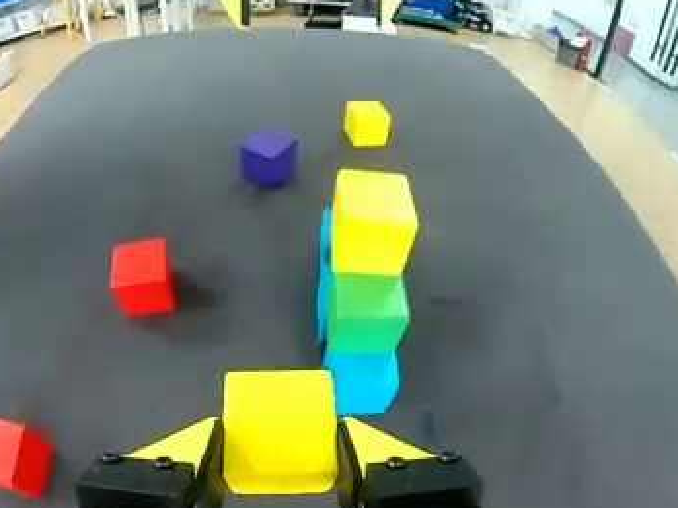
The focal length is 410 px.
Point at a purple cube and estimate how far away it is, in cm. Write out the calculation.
Position in the image: (267, 152)
Edges: (240, 159), (295, 159)
Size in pixels = 295 − 240 = 55 px
Real size ≈ 4.0 cm
Distance = focal length × real size / size in pixels = 410 × 4.0 / 55 = 29.8 cm
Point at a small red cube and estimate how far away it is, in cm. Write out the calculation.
Position in the image: (141, 279)
Edges: (137, 241), (146, 315)
Size in pixels = √((146 − 137)² + (315 − 241)²) = 75 px
Real size ≈ 4.1 cm
Distance = focal length × real size / size in pixels = 410 × 4.1 / 75 = 22.4 cm
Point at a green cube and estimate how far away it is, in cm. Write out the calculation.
Position in the image: (367, 302)
Edges: (330, 312), (408, 317)
Size in pixels = √((408 − 330)² + (317 − 312)²) = 78 px
Real size ≈ 3.1 cm
Distance = focal length × real size / size in pixels = 410 × 3.1 / 78 = 16.3 cm
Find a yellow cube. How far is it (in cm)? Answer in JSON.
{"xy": [279, 423], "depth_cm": 10.3}
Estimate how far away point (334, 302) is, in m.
0.170
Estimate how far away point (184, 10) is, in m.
2.425
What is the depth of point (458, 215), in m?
0.293
